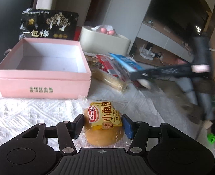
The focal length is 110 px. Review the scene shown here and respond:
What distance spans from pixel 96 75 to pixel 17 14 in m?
0.623

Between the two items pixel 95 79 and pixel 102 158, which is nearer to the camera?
pixel 102 158

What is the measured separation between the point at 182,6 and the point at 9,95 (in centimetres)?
217.1

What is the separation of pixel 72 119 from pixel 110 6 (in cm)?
113.9

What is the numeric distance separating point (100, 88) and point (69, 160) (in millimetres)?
251

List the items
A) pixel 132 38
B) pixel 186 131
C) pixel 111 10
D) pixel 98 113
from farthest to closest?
pixel 132 38 > pixel 111 10 > pixel 186 131 > pixel 98 113

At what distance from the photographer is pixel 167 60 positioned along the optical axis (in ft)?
6.675

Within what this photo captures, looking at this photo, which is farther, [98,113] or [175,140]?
[98,113]

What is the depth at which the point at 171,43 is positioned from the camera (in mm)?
1489

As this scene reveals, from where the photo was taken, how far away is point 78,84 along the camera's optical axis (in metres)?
0.217

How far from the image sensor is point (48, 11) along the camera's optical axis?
318mm

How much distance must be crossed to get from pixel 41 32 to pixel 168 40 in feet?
5.432

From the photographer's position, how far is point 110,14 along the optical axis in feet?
3.275

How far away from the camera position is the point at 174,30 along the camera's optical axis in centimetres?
148.0

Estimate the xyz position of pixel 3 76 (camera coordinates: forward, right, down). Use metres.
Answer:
(0.144, -0.187, -0.020)

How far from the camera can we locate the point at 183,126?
274mm

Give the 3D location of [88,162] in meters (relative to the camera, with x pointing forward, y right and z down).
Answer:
(0.050, -0.010, 0.039)

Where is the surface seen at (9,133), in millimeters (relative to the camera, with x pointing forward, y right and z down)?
(121, -153, 72)

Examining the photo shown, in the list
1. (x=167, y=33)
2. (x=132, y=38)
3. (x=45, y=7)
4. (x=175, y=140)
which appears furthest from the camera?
(x=167, y=33)

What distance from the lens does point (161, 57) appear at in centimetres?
197.3

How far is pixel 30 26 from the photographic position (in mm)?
320

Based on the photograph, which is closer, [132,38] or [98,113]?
[98,113]

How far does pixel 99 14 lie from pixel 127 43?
2.768 feet
